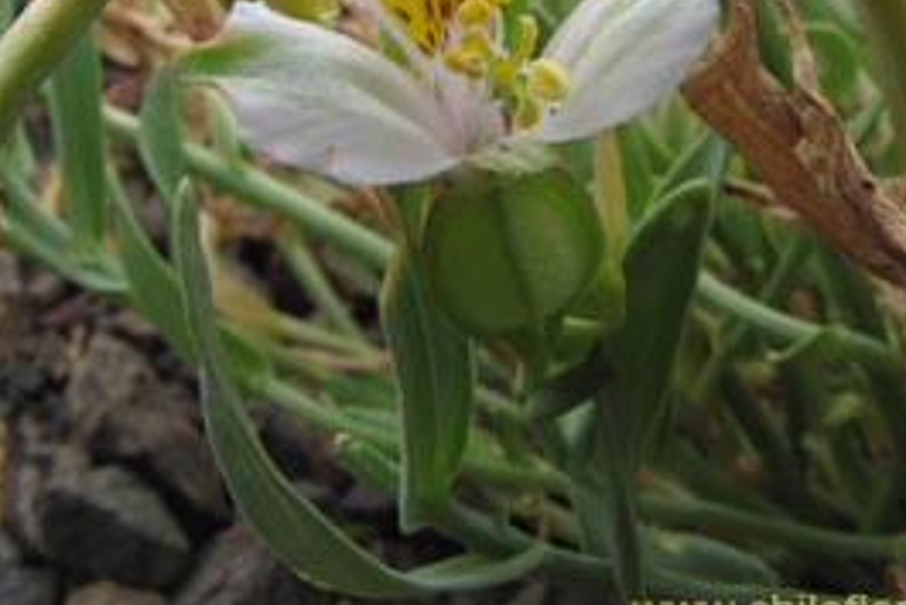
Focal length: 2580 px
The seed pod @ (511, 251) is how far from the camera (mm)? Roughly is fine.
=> 176 mm
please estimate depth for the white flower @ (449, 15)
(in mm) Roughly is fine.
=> 181 mm
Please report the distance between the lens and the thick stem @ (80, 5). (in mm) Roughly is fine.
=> 163 mm
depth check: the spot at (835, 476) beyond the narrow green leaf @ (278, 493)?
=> yes
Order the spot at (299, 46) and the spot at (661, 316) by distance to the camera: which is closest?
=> the spot at (299, 46)
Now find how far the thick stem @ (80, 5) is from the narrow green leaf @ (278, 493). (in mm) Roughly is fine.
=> 45 mm
